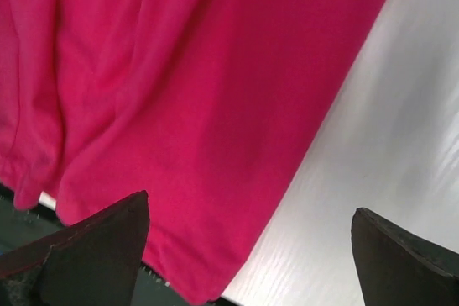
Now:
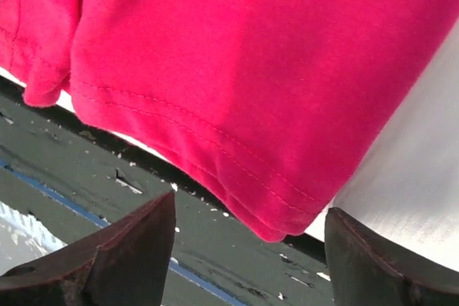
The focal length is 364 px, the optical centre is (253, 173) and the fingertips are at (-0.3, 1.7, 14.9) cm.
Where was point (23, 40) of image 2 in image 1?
[14, 156]
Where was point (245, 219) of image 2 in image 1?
[179, 291]
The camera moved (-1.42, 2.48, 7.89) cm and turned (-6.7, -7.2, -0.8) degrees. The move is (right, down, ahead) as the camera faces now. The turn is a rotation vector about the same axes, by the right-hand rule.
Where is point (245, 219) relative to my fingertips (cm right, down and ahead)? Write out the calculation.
Same point in image 1: (179, 291)
Lens distortion: small
With the camera's turn undone = (179, 291) rotated by (6.7, 7.2, 0.8) degrees = (226, 243)
Disparity in y = 243 - 219 = 24 px
Pixels from centre = 243 - 173 = 70 px
Depth = (focal length × move down - pixels from centre × move ahead) / disparity = (364 × 2.48 - 70 × 7.89) / 24 = (902.72 - 552.3) / 24 = 350.42 / 24 = 14.6 cm
Right of the camera = (x - centre x) × depth / focal length = (245 - 253) × 14.6 / 364 = -0.3 cm
Down from the camera = (y - centre y) × depth / focal length = (219 - 173) × 14.6 / 364 = 1.8 cm
From the fingertips = (right, down, depth) - fingertips = (-0.3, 1.8, 14.6) - (-0.3, 1.7, 14.9) = (0.0, 0.1, -0.3) cm
Between the fingers? yes
